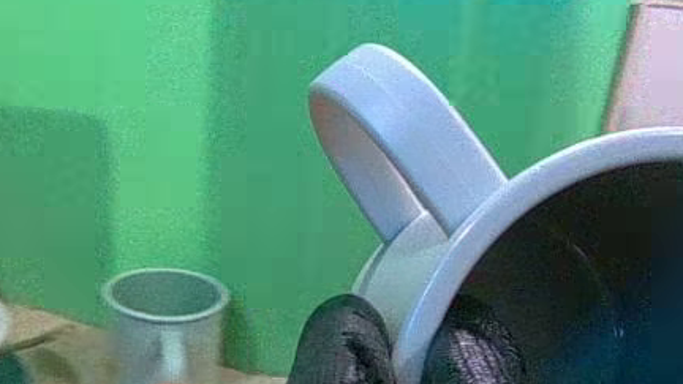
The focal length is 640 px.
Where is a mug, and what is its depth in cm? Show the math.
Location: (152, 338)
Endpoints: (113, 336), (221, 322)
Apparent size = sqrt((221 - 113)^2 + (336 - 322)^2) = 109 px
Actual size: about 7.0 cm
Distance from the camera = focal length * actual size / apparent size = 640 * 7.0 / 109 = 41.1 cm
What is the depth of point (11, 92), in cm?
49.9
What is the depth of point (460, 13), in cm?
36.8
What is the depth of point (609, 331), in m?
0.145
